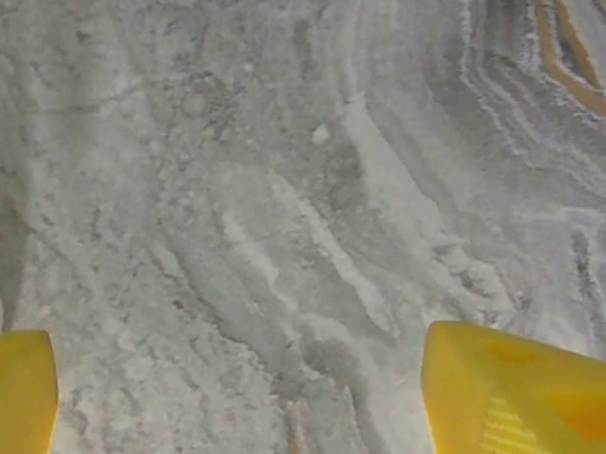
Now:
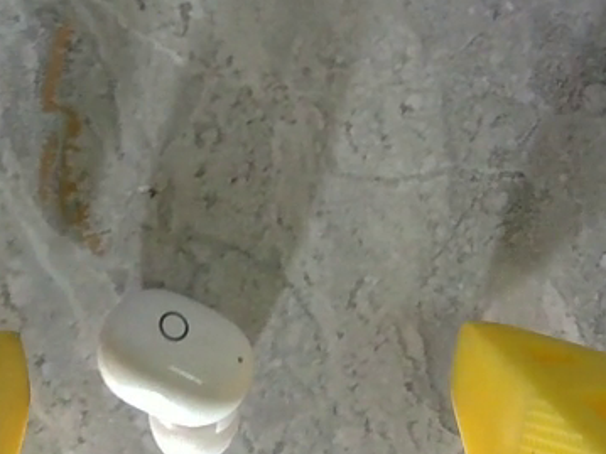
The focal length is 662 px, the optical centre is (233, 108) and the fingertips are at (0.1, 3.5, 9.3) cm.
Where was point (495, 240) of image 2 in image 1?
[207, 141]
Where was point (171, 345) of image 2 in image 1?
out of view
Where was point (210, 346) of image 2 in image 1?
out of view
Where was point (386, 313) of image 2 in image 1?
[131, 236]
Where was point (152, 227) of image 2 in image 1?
out of view
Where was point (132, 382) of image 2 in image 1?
out of view
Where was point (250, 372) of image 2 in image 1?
[2, 319]
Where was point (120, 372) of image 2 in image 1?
out of view
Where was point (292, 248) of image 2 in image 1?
[23, 194]
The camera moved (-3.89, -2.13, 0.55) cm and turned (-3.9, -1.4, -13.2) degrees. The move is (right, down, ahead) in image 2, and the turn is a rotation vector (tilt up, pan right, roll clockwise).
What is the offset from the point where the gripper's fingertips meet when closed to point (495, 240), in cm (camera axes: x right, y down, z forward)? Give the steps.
Same point in image 1: (207, 141)
Lens distortion: small
Corrected for the turn = (207, 141) rotated by (3.9, 1.4, 13.2) degrees = (221, 91)
Parallax in x = 221 − 495 = -274 px
Pixels from centre = 221 − 233 = -12 px
Depth = (focal length × move right − pixels from centre × move ahead) ÷ parallax = (662 × (-3.89) − (-12) × 0.55) ÷ (-274) = (-2575.18 − (-6.6)) ÷ (-274) = -2568.58 ÷ (-274) = 9.4 cm
Right of the camera = (x − centre x) × depth ÷ focal length = (495 − 233) × 9.4 ÷ 662 = 3.7 cm
Down from the camera = (y − centre y) × depth ÷ focal length = (240 − 108) × 9.4 ÷ 662 = 1.9 cm
From the fingertips = (right, down, depth) − fingertips = (3.7, 1.9, 9.4) − (0.1, 3.5, 9.3) = (3.6, -1.6, 0.1) cm
Would closing now pinch that exact spot? maybe
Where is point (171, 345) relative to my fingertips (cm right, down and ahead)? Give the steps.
Same point in image 1: out of view, so can't triangulate
Estimated depth ≈ 8.9 cm
Right of the camera = (x − centre x) × depth ÷ focal length = (171 − 233) × 8.9 ÷ 662 = -0.8 cm
Down from the camera = (y − centre y) × depth ÷ focal length = (345 − 108) × 8.9 ÷ 662 = 3.2 cm
From the fingertips = (right, down, depth) − fingertips = (-0.8, 3.2, 8.9) − (0.1, 3.5, 9.3) = (-0.9, -0.3, -0.4) cm
Would closing now pinch that exact spot? yes
